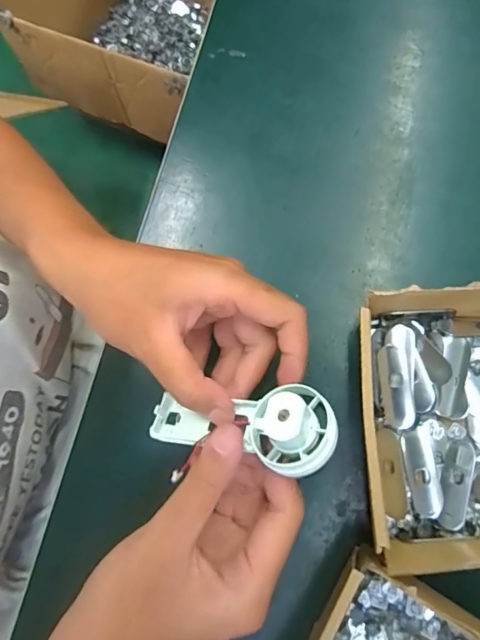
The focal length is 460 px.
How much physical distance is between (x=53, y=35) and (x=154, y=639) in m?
1.006

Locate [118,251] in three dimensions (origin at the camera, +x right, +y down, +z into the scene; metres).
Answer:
(-0.058, -0.038, 0.248)

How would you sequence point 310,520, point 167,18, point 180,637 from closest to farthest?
point 180,637, point 310,520, point 167,18

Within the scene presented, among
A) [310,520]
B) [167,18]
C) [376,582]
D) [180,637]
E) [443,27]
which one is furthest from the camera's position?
[167,18]

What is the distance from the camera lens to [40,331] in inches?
13.27

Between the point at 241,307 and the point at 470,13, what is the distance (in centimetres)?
34.1

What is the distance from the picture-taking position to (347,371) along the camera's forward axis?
306 mm

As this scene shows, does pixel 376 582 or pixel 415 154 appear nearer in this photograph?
pixel 376 582

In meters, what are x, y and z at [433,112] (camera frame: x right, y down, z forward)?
(0.155, -0.167, 0.322)

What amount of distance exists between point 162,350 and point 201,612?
0.112m

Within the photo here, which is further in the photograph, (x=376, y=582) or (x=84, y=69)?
(x=84, y=69)

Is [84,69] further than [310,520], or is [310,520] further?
[84,69]

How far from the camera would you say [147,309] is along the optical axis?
23.4cm

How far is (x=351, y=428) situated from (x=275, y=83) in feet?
0.892

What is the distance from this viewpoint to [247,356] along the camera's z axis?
25.2cm

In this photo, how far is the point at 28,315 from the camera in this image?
0.322 m

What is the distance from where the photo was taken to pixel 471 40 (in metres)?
0.328

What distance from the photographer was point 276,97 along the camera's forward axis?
0.348 metres

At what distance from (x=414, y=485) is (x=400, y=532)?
0.088 feet

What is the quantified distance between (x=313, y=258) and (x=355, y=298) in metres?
0.042

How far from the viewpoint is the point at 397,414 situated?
0.911ft

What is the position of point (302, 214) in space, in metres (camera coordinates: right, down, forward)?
(0.049, -0.081, 0.329)

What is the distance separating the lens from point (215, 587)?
215mm
